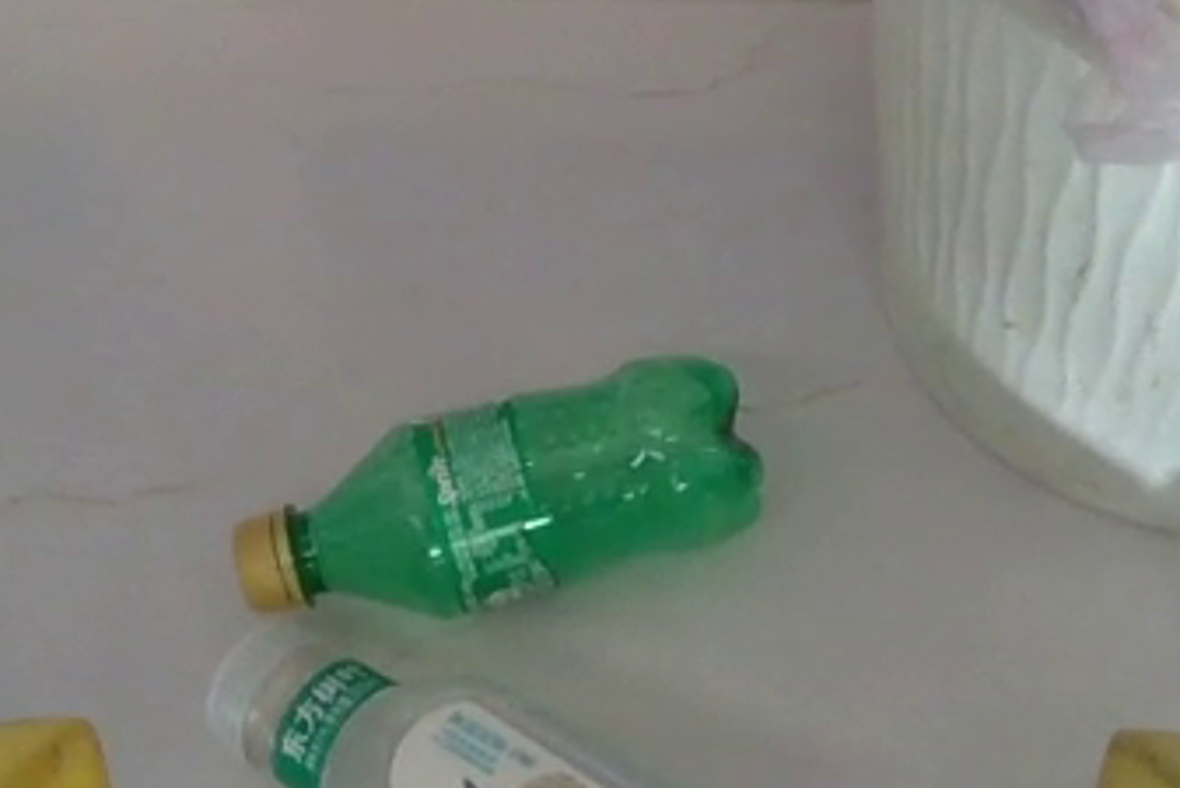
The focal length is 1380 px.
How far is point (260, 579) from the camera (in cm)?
40.9
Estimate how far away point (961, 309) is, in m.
0.42
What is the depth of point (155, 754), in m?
0.42
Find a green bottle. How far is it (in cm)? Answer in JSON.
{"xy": [488, 506], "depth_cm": 39.9}
